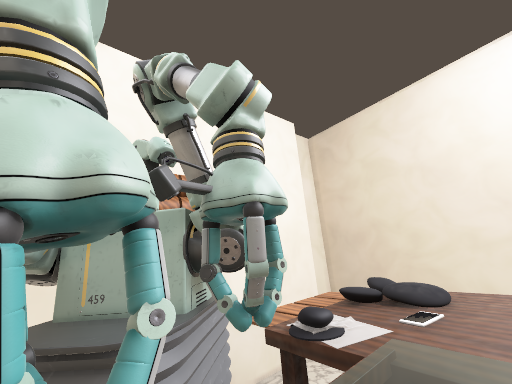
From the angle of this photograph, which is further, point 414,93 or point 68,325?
point 414,93

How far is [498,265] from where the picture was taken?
1968 millimetres

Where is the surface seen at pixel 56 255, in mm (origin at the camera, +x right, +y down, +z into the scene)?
(-425, 135, 493)

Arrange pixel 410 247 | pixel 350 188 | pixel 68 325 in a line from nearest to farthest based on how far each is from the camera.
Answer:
pixel 68 325
pixel 410 247
pixel 350 188

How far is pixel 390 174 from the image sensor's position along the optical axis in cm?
270.6

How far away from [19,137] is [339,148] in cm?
347.3

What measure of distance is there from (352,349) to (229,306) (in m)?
0.568

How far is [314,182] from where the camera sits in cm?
353.8

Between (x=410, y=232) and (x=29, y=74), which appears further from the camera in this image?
(x=410, y=232)

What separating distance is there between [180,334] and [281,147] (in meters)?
2.566

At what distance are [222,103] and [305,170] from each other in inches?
131.26

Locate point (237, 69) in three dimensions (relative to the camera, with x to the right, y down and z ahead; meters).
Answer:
(-0.020, -0.133, 0.252)

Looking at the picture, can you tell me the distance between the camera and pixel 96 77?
12.4 centimetres

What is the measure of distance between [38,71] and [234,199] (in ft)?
0.477

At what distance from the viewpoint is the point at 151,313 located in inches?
4.12

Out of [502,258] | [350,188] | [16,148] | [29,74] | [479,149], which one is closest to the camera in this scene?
[16,148]

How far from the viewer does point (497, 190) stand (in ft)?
6.615

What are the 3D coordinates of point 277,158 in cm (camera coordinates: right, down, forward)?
(24.9, -38.7, 268.0)

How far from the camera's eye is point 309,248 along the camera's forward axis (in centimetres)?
263.4

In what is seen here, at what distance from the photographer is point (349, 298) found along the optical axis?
108.1 centimetres

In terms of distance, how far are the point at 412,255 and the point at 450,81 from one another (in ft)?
5.982

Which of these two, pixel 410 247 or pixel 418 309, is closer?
pixel 418 309

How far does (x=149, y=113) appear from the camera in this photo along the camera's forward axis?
1.503 feet
